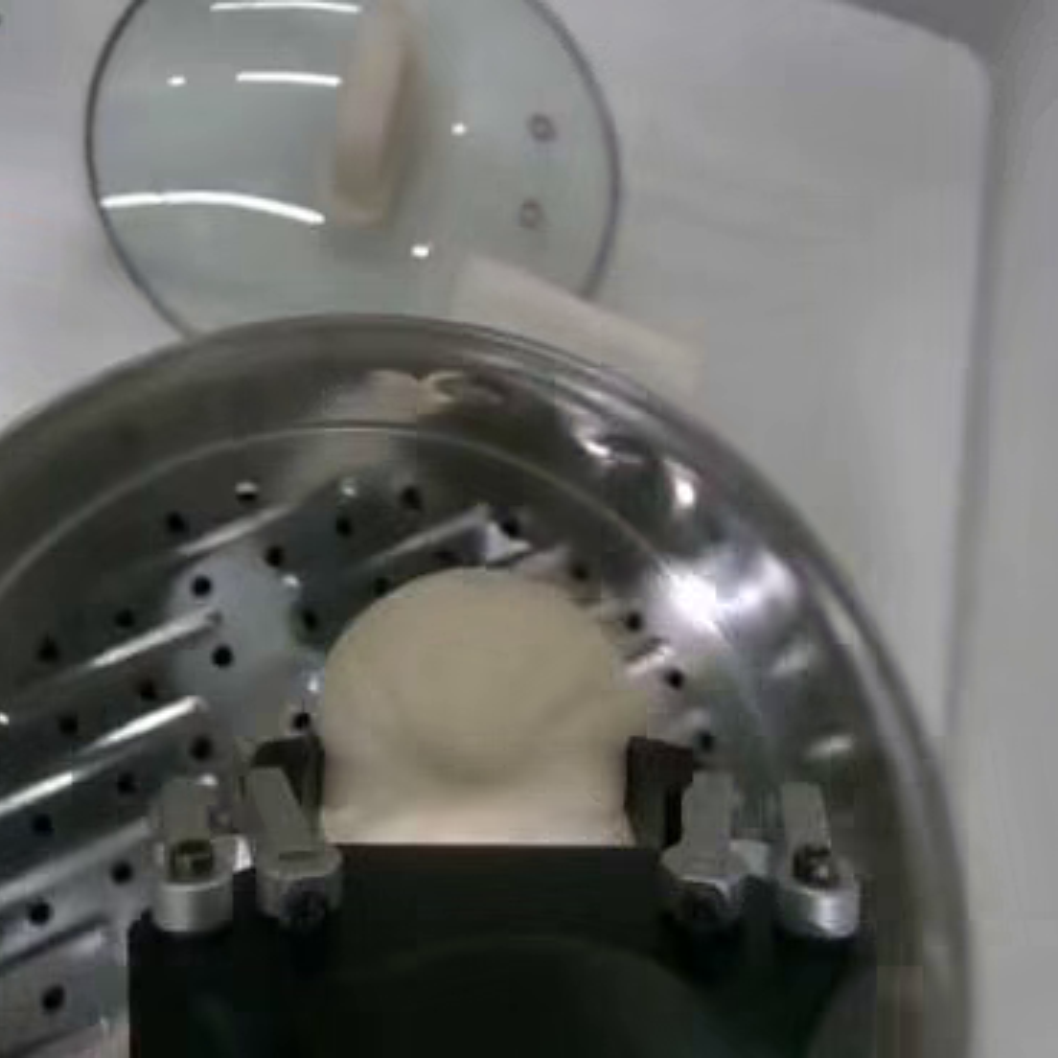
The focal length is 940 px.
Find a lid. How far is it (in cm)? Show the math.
Pixel: (274, 219)
Edges: (90, 165), (616, 165)
Size in the image = 616 - 90 = 526 px
Actual size: about 27.3 cm
Depth = focal length * actual size / size in the image = 940 * 27.3 / 526 = 48.8 cm
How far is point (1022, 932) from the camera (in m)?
0.421
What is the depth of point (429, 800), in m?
0.213
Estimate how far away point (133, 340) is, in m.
0.453
